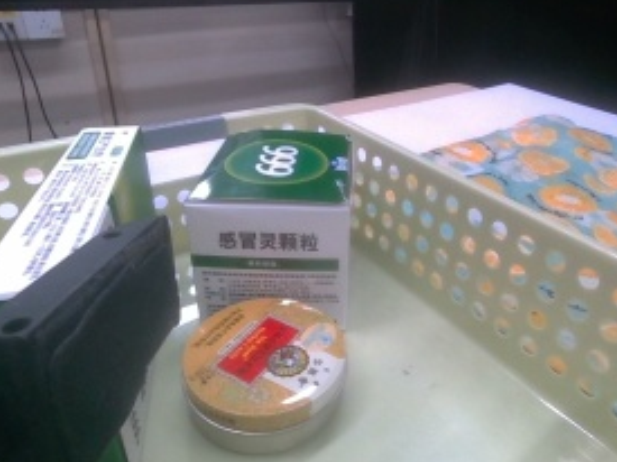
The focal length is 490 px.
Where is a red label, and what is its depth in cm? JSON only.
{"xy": [243, 364], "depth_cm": 20.7}
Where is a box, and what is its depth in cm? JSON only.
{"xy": [265, 202], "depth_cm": 22.3}
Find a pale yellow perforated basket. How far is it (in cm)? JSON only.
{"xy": [508, 377], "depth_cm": 23.6}
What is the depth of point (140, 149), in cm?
25.0
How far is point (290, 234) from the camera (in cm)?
22.8
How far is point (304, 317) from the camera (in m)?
0.232
